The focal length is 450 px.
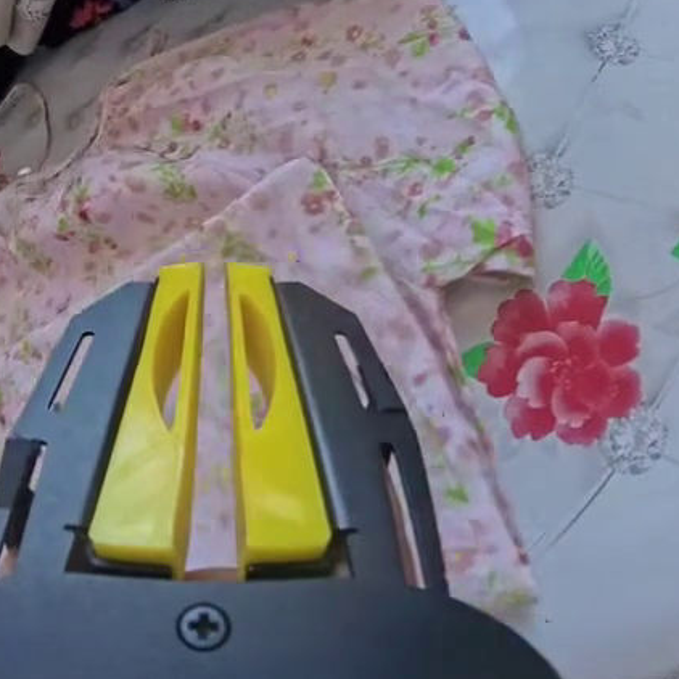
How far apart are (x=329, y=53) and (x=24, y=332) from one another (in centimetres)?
38.0

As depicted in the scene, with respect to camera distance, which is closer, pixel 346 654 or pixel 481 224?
pixel 346 654

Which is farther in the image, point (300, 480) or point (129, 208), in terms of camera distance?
point (129, 208)

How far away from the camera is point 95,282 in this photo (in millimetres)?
343

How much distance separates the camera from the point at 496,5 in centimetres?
28.6

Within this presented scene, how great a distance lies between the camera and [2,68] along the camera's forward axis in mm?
537

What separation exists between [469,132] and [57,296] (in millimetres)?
367

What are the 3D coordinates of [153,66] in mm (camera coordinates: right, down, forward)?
(-184, -292, 393)

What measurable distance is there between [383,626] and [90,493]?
4.7 centimetres

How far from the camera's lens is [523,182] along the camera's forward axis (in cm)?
24.4

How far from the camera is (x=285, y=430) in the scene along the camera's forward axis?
7.9 cm

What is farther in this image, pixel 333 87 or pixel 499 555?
pixel 333 87

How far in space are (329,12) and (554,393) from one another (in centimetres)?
33.5

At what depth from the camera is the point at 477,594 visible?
0.20 metres

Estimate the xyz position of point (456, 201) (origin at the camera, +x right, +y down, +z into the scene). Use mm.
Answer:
(70, -76, 256)

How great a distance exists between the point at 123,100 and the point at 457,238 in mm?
383

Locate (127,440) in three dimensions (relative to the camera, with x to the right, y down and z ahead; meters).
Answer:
(-0.035, 0.018, 0.070)

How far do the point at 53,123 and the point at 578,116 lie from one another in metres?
0.58

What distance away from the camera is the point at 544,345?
235 millimetres

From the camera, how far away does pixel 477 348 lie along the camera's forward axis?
24.6 centimetres

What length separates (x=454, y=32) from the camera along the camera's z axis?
0.913 feet

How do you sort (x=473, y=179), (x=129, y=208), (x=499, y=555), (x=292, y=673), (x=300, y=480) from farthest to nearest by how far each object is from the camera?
(x=129, y=208), (x=473, y=179), (x=499, y=555), (x=300, y=480), (x=292, y=673)

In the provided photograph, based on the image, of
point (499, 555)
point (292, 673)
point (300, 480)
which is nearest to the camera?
point (292, 673)
